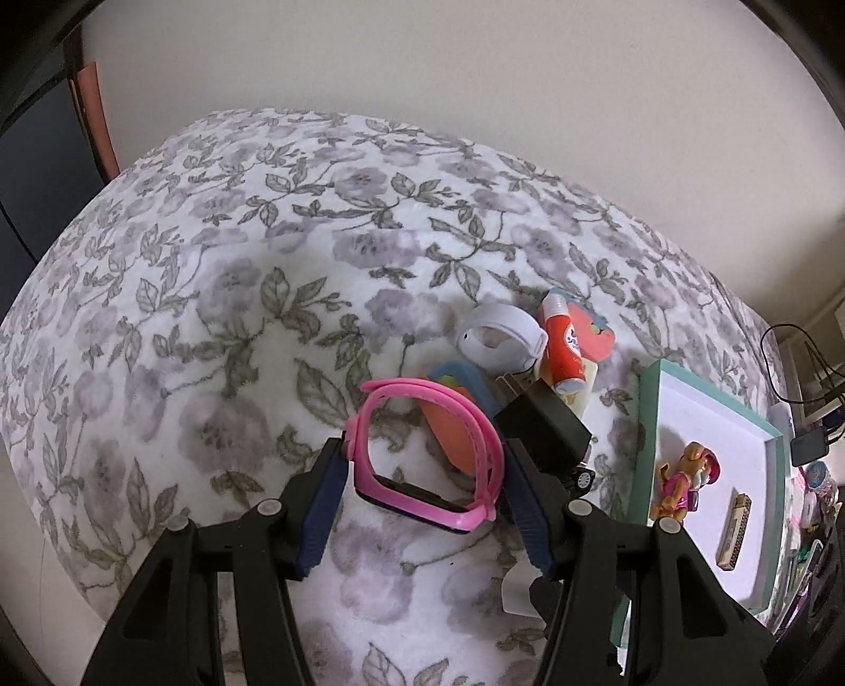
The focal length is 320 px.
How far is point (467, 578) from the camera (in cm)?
16.4
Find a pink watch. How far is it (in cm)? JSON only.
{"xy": [412, 501], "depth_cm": 10.9}
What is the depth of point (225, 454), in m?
0.178
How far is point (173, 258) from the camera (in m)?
0.242
